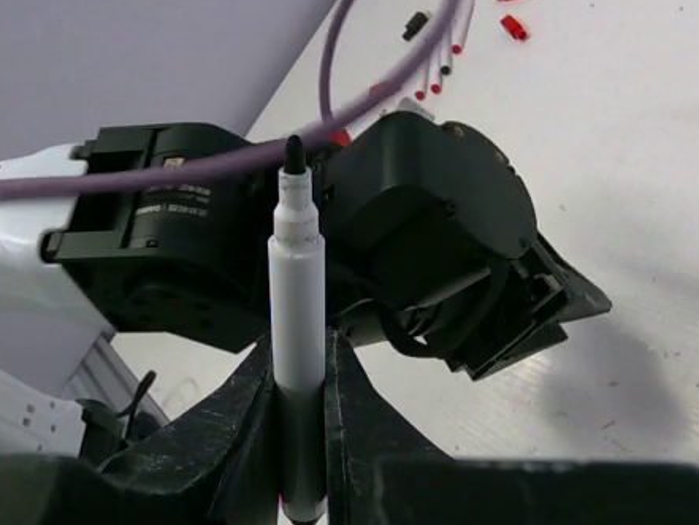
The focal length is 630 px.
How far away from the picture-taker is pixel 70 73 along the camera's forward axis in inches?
28.38

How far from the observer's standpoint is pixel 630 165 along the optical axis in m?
0.476

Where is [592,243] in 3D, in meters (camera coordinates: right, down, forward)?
(0.178, -0.014, 0.465)

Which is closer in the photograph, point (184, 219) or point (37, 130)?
point (184, 219)

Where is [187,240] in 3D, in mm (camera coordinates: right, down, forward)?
(-57, -8, 217)

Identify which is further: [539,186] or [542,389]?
[539,186]

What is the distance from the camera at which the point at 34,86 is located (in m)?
0.701

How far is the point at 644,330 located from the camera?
1.355ft

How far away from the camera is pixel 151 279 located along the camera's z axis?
0.718 ft

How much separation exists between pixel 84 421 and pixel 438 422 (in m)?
0.310

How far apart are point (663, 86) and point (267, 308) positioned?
1.332 ft

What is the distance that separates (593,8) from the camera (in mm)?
573

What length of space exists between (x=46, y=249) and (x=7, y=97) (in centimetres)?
56.9

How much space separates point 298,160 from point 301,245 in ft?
0.043

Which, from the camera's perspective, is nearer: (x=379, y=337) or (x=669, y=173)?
(x=379, y=337)

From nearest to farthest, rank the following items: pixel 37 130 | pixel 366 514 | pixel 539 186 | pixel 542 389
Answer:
pixel 366 514
pixel 542 389
pixel 539 186
pixel 37 130

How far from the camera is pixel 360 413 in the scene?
0.093 m

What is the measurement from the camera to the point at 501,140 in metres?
0.567

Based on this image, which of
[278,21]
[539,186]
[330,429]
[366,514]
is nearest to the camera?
[366,514]

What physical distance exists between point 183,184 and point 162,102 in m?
0.623

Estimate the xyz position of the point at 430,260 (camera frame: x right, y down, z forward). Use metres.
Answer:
(0.029, 0.000, 0.224)

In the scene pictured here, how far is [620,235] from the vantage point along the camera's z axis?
0.455 m

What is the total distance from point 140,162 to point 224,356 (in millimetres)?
454
